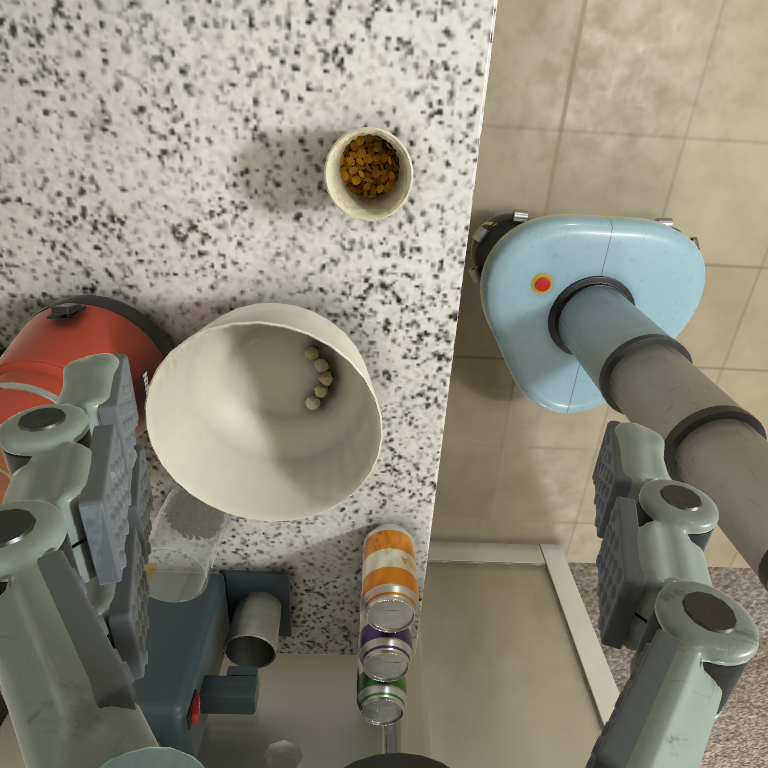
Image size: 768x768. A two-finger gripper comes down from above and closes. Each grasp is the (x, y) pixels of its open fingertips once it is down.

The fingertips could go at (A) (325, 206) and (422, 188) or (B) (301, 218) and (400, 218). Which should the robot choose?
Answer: A

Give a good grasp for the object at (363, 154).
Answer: [[320, 159], [418, 170]]

